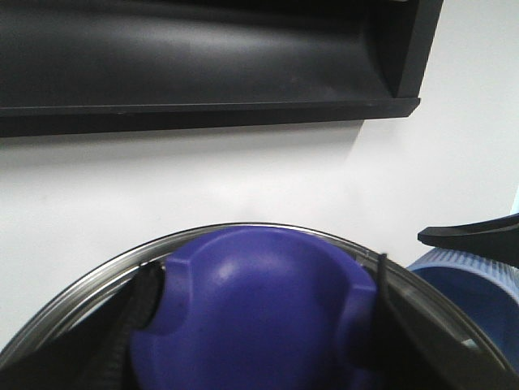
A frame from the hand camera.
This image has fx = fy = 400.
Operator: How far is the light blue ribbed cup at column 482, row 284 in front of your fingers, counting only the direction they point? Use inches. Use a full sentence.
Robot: The remaining forward travel before the fingers are even with the light blue ribbed cup at column 482, row 284 is 4.3 inches.
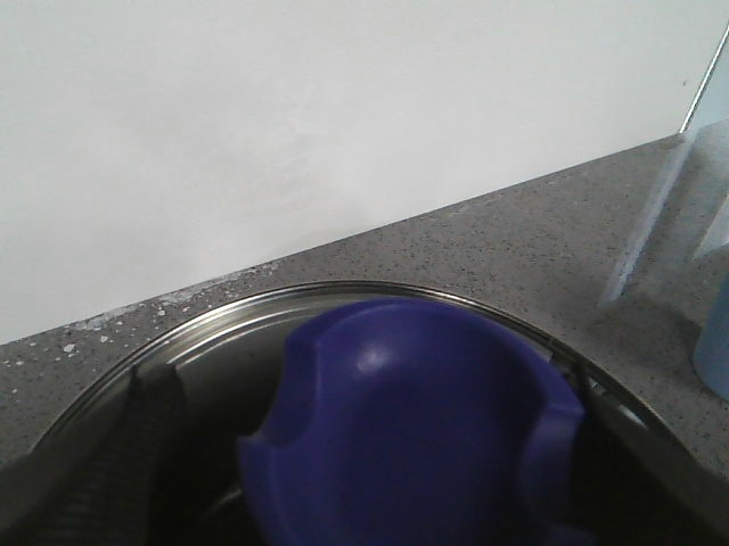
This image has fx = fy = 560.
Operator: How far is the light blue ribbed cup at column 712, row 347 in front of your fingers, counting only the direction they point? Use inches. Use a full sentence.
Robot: The remaining forward travel before the fingers are even with the light blue ribbed cup at column 712, row 347 is 8.3 inches.
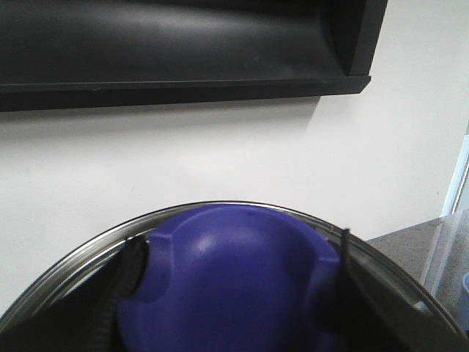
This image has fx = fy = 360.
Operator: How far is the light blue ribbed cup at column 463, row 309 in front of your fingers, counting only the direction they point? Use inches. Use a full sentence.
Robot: The remaining forward travel before the fingers are even with the light blue ribbed cup at column 463, row 309 is 9.5 inches.
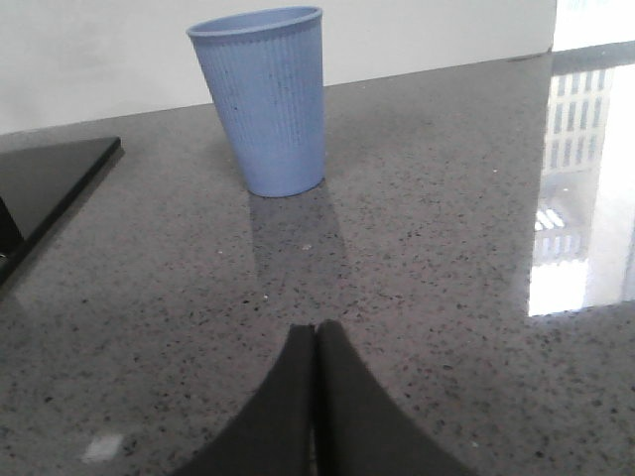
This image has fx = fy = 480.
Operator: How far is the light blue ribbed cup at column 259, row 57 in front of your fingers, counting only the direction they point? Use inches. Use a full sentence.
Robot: The remaining forward travel before the fingers are even with the light blue ribbed cup at column 259, row 57 is 7.0 inches.
